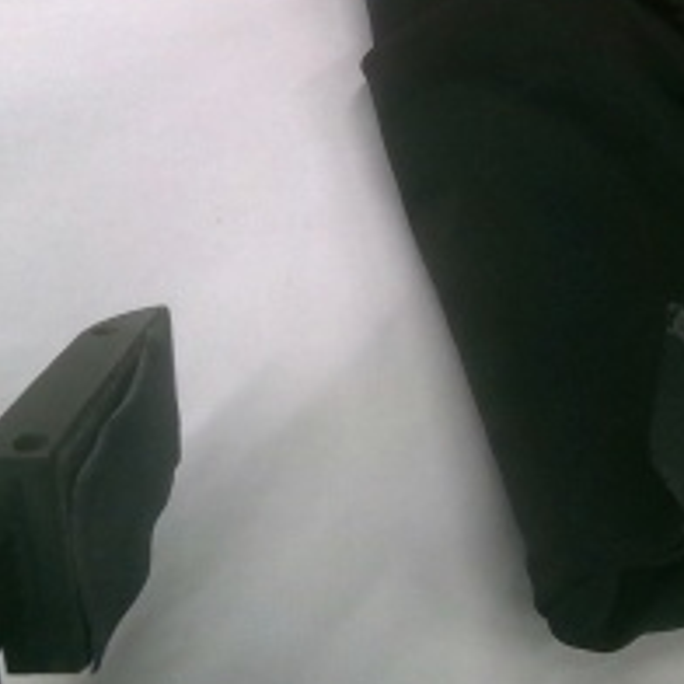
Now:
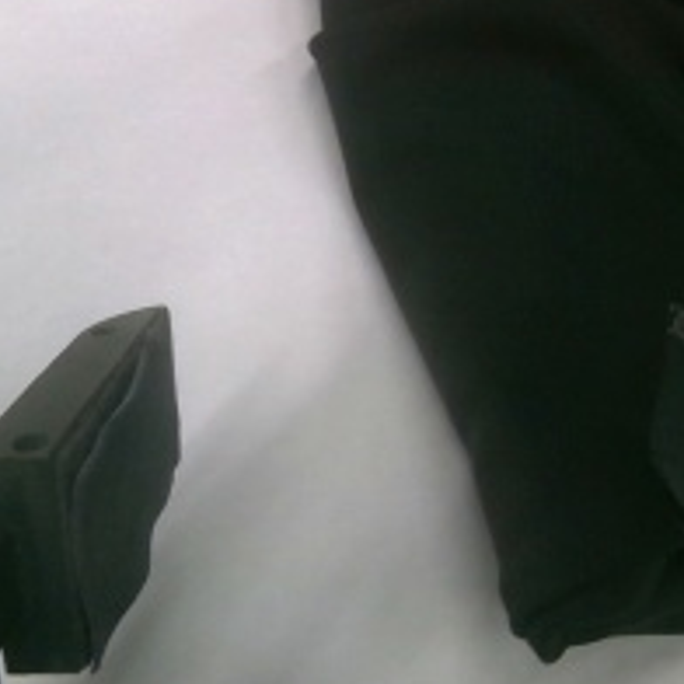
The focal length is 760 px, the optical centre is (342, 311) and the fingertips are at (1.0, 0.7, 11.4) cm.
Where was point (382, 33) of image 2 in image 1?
[410, 42]
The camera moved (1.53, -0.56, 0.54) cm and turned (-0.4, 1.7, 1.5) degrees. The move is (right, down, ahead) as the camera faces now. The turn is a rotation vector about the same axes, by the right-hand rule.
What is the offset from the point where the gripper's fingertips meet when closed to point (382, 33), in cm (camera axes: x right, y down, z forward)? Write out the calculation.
Match in image 1: (410, 42)
Lens distortion: small
Corrected for the turn = (410, 42) rotated by (0.4, -1.7, -1.5) degrees = (380, 35)
Disparity in x = 380 - 382 = -2 px, too small to triangulate
Estimated depth ≈ 15.8 cm
Right of the camera = (x - centre x) · depth / focal length = (382 - 342) · 15.8 / 760 = 0.8 cm
Down from the camera = (y - centre y) · depth / focal length = (33 - 311) · 15.8 / 760 = -5.8 cm
Offset = (right, down, depth) - fingertips = (0.8, -5.8, 15.8) - (1.0, 0.7, 11.4) = (-0.2, -6.5, 4.4) cm
Would the fingertips close on that exact spot? no
